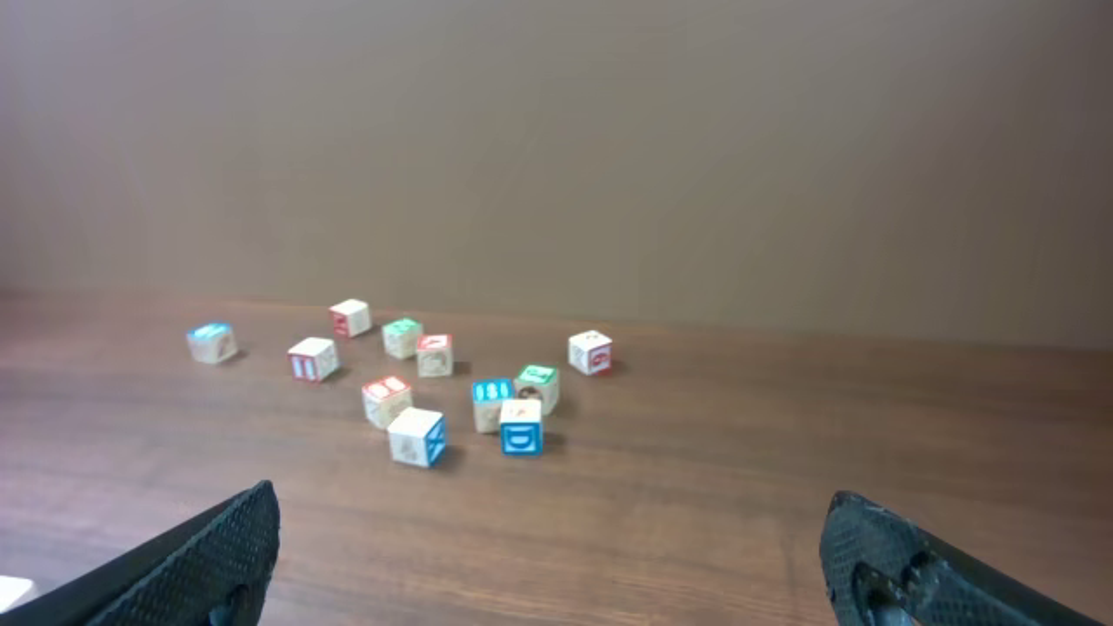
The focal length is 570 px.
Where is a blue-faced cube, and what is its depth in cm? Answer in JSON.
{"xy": [211, 339], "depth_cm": 56.3}
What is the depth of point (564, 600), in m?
0.305
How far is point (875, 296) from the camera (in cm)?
57.7
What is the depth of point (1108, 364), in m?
0.523
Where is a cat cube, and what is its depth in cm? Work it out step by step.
Pixel: (315, 359)
Opposite edges: (313, 338), (313, 381)
Apparent span = 381 - 338 = 43 px
Actual span ≈ 4.1 cm
Distance from the camera = focal length * actual span / apparent span = 570 * 4.1 / 43 = 54.3 cm
